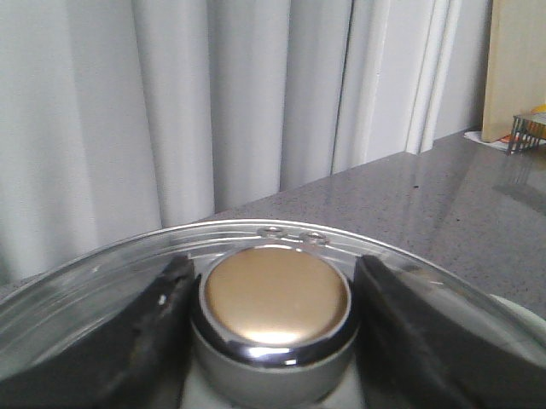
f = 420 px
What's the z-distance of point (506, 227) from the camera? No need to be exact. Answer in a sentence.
I'd estimate 0.57 m.

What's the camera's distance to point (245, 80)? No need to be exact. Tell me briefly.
0.53 m, roughly.

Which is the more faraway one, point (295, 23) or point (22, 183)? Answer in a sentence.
I'd go with point (295, 23).

